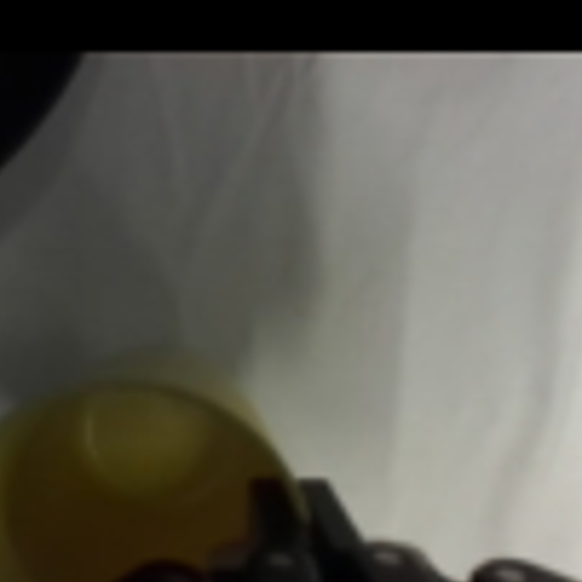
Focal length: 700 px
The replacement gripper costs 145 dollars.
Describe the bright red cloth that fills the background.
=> The background cloth isn't red; it looks white or pale grey.
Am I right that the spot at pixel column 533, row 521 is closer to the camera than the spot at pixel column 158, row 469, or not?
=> no
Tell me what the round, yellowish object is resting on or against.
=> The round, yellowish object is on the pale, wrinkled surface.
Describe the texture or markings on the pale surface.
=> It has soft creases and folds, with shadows across its left part.
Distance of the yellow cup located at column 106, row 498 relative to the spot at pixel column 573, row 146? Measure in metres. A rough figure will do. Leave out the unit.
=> 0.19
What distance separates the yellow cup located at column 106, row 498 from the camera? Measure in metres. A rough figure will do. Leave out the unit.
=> 0.19
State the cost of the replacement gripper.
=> 145 dollars
